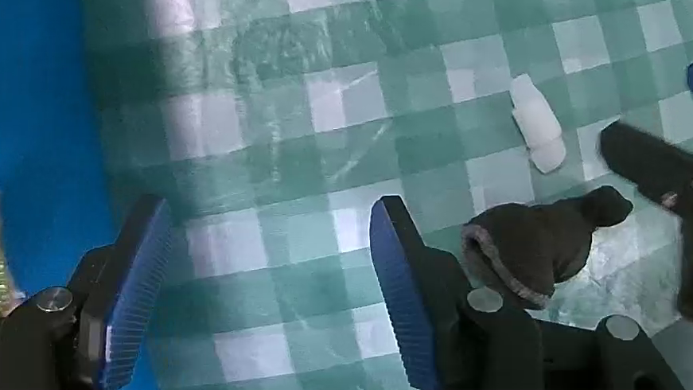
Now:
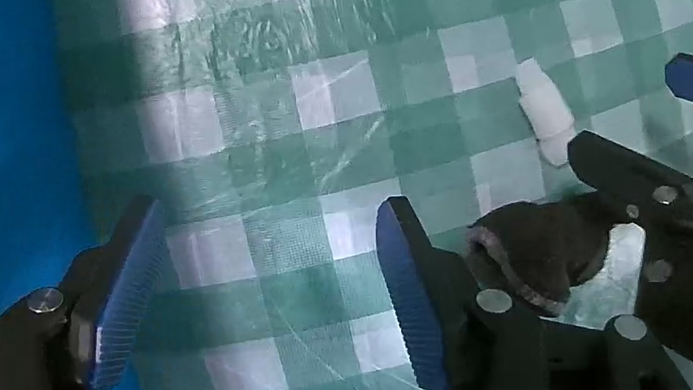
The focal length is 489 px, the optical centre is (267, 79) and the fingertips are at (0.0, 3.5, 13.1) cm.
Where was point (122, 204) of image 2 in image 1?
[129, 204]
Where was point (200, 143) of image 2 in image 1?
[221, 142]
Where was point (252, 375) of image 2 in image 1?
[260, 359]
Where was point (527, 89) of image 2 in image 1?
[520, 102]
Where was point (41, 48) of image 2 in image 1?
[73, 48]
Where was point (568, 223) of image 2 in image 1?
[562, 223]
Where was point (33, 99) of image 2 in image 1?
[67, 96]
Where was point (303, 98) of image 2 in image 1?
[317, 103]
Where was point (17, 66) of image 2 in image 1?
[55, 65]
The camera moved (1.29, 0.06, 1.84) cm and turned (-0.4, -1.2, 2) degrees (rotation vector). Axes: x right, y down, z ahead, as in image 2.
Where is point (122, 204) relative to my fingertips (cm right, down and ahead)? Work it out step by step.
In image 1: (129, 204)
Lens distortion: too large to triangulate
Depth by eye ≈ 20.6 cm
Right of the camera ≈ -6.5 cm
Down from the camera ≈ 5.6 cm
From the fingertips = (right, down, depth) - fingertips = (-6.5, 5.6, 20.6) - (0.0, 3.5, 13.1) = (-6.5, 2.1, 7.5) cm
Between the fingers? no
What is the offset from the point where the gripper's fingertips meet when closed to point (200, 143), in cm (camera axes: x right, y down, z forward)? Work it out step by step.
In image 1: (221, 142)
Lens distortion: small
With the camera's turn undone = (221, 142) rotated by (0.4, 1.2, -2) degrees = (234, 140)
Disparity in x = 234 - 200 = 34 px
Pixels from centre = 234 - 267 = -33 px
Depth = (focal length · move right - pixels from centre · move ahead) / disparity = (489 · 1.29 - (-33) · 1.84) / 34 = (630.81 - (-60.72)) / 34 = 691.53 / 34 = 20.3 cm
Right of the camera = (x - centre x) · depth / focal length = (200 - 267) · 20.3 / 489 = -2.8 cm
Down from the camera = (y - centre y) · depth / focal length = (143 - 79) · 20.3 / 489 = 2.7 cm
From the fingertips = (right, down, depth) - fingertips = (-2.8, 2.7, 20.3) - (0.0, 3.5, 13.1) = (-2.8, -0.8, 7.2) cm
Between the fingers? no
